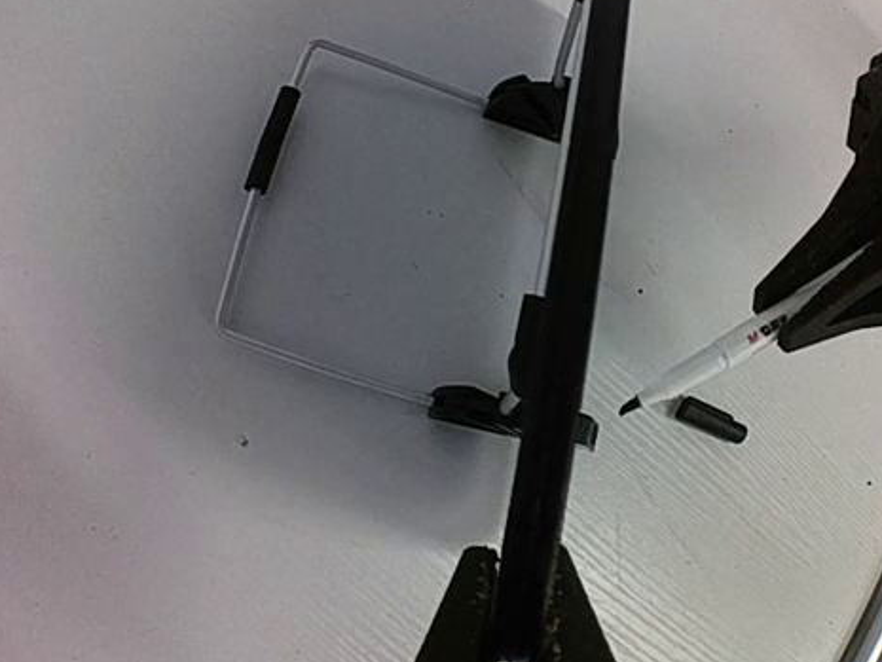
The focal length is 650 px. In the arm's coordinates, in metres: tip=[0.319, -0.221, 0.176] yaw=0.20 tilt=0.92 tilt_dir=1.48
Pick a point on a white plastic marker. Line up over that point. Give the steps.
White plastic marker: pixel (757, 331)
Spot straight below the gripper: (371, 529)
Gap right in the image ≈ 0.093 m
Gap up in the image ≈ 0.060 m
Image right, in the arm's axes = (cos(yaw), sin(yaw)) = (cos(0.20), sin(0.20)) = (0.980, 0.199)
Image up, in the arm's axes = (-sin(yaw), cos(yaw)) = (-0.199, 0.980)
Move = gap right × image right + gap up × image up = 0.093 × (0.980, 0.199) + 0.060 × (-0.199, 0.980) = (0.079, 0.077) m
Target = tip + move = (0.319, -0.221) + (0.079, 0.077) = (0.398, -0.144) m
Length of the move = √(0.079² + 0.077²) = 0.110 m
Lined up to begin with (within 0.02 m)? 0.110 ≥ 0.02, so no
